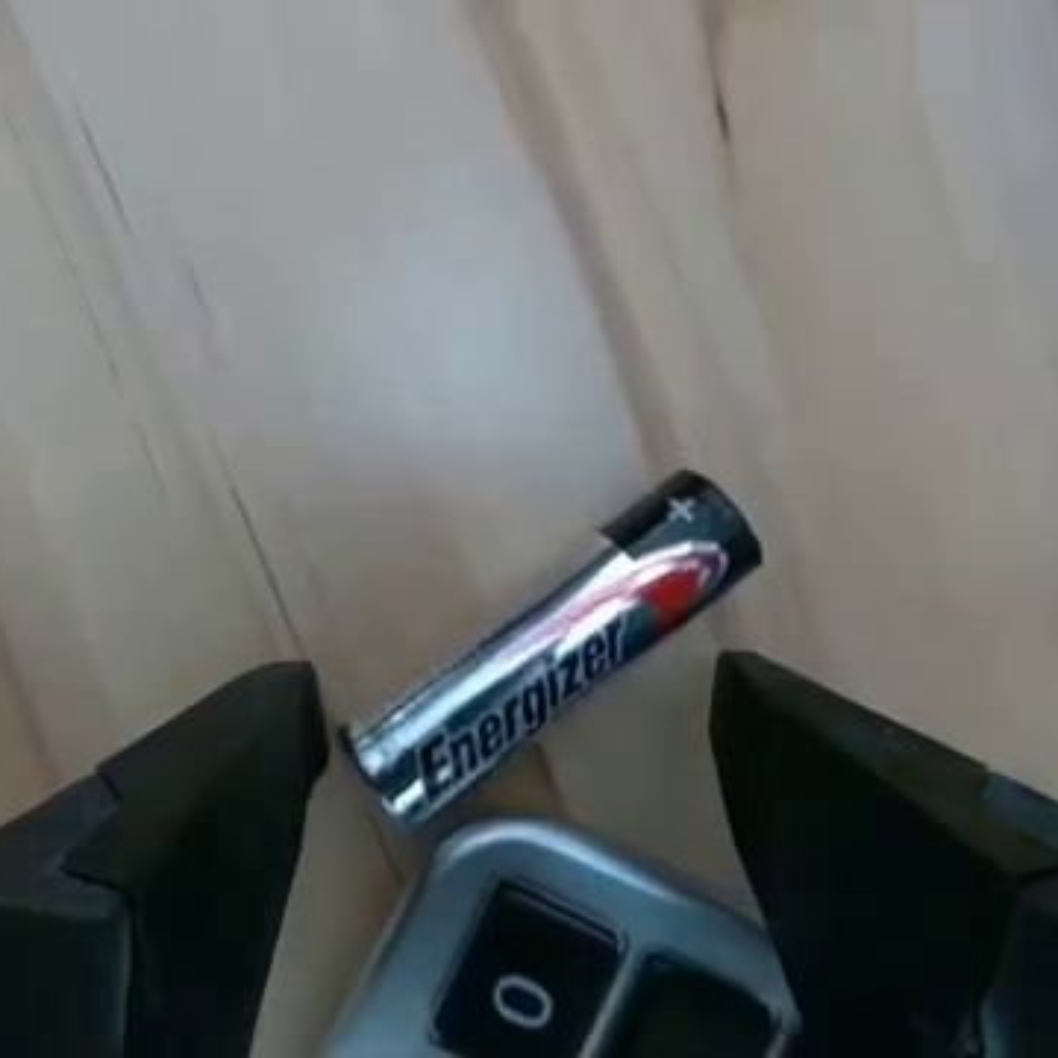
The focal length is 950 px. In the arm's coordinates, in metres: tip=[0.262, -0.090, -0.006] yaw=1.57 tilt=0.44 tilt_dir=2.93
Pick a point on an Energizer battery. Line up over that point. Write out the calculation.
Energizer battery: pixel (559, 674)
Going straight down, the gripper lands at: (513, 694)
Gap right in the picture ≈ 0.003 m
Gap up in the picture ≈ 0.002 m
Picture right, in the arm's axes = (cos(yaw), sin(yaw)) = (cos(1.57), sin(1.57)) = (0.001, 1.000)
Picture up, in the arm's axes = (-sin(yaw), cos(yaw)) = (-1.000, 0.001)
Move = gap right * picture right + gap up * picture up = 0.003 * (0.001, 1.000) + 0.002 * (-1.000, 0.001) = (-0.002, 0.003) m
Goal = tip + move = (0.262, -0.090) + (-0.002, 0.003) = (0.260, -0.087) m
Distance to move = sqrt((-0.002)^2 + 0.003^2) = 0.004 m
Lined up before moving (within 0.02 m)? 0.004 < 0.02, so yes
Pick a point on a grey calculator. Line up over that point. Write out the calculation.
Grey calculator: pixel (539, 956)
Going straight down, the gripper lands at: (513, 694)
Gap right in the picture ≈ 0.000 m
Gap up in the picture ≈ -0.026 m
Picture right, in the arm's axes = (cos(yaw), sin(yaw)) = (cos(1.57), sin(1.57)) = (0.001, 1.000)
Picture up, in the arm's axes = (-sin(yaw), cos(yaw)) = (-1.000, 0.001)
Move = gap right * picture right + gap up * picture up = 0.000 * (0.001, 1.000) + (-0.026) * (-1.000, 0.001) = (0.026, 0.000) m
Goal = tip + move = (0.262, -0.090) + (0.026, 0.000) = (0.288, -0.090) m
Distance to move = sqrt(0.026^2 + 0.000^2) = 0.026 m
Lined up before moving (within 0.02 m)? 0.026 >= 0.02, so no
